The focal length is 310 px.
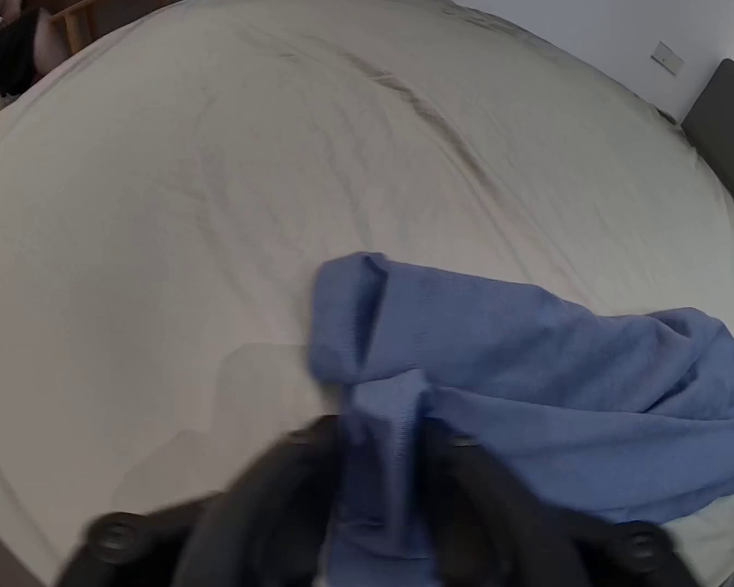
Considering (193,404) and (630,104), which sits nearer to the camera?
(193,404)

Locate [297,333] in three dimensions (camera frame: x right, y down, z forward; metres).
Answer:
(-0.030, 0.017, 0.132)

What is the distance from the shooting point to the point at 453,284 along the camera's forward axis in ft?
0.47

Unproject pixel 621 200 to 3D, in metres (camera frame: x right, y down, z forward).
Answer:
(0.259, -0.094, 0.237)

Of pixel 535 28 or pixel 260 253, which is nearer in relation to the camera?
pixel 260 253

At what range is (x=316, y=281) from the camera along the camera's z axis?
0.14m

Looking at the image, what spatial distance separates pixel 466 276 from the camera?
0.15 metres

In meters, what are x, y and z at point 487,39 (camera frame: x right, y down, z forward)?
(0.259, -0.565, 0.498)

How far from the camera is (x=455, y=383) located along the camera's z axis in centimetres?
12.9

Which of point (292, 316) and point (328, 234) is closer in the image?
point (292, 316)

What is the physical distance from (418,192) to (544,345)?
116 millimetres

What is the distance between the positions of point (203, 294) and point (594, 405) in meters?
0.22

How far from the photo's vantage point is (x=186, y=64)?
24.8 cm

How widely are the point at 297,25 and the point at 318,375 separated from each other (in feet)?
1.63

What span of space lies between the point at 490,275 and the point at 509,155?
136mm

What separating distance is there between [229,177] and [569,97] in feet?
1.80

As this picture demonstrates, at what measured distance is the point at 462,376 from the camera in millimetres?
129

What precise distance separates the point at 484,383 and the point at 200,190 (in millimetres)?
187

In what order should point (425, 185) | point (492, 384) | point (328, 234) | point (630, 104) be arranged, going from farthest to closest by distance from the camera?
point (630, 104)
point (425, 185)
point (328, 234)
point (492, 384)

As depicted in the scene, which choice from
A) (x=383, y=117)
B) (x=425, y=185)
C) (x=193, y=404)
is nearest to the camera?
(x=193, y=404)

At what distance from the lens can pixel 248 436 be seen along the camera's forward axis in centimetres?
10.9

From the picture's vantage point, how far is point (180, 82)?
22.4cm

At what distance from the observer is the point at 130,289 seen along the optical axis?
0.13m
